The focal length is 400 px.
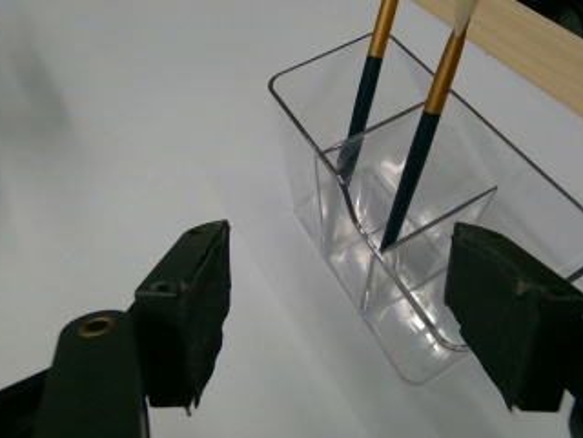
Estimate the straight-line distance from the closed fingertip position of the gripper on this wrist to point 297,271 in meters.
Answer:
0.125

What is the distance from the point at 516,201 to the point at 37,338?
0.264m

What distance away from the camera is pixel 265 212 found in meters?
0.257

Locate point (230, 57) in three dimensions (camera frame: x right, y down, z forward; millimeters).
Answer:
(-52, -138, 338)

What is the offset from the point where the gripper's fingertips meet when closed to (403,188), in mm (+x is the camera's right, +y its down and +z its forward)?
(40, -20, 67)

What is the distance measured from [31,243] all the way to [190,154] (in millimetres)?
122

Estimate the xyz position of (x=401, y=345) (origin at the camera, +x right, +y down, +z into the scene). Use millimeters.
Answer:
(58, 66, 205)

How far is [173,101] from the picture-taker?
32.1cm

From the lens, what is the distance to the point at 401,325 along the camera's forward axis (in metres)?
0.210

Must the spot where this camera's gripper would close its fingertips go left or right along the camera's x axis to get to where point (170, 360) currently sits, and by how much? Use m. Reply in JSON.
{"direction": "left", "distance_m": 0.033}

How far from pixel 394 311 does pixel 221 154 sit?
16.1 centimetres

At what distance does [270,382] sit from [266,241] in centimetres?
8.2

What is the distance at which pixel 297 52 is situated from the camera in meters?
0.331

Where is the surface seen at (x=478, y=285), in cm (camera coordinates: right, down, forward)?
(4.1, 1.5, 8.6)

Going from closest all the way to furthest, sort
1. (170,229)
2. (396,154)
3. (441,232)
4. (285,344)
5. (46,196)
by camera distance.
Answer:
(441,232) < (396,154) < (285,344) < (170,229) < (46,196)

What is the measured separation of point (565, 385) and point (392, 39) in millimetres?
151

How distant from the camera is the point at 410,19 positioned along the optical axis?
341mm

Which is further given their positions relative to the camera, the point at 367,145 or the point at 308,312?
the point at 308,312

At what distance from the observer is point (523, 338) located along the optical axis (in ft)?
0.231

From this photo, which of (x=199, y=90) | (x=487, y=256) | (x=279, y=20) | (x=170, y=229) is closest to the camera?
(x=487, y=256)

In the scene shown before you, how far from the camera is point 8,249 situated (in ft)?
0.886

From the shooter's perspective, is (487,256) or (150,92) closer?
(487,256)

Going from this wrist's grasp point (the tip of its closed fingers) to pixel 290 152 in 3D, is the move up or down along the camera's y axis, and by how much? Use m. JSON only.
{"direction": "up", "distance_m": 0.038}

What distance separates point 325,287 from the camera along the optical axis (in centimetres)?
22.7

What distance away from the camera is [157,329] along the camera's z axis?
69 mm

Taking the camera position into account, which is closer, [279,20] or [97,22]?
[279,20]

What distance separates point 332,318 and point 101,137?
227 millimetres
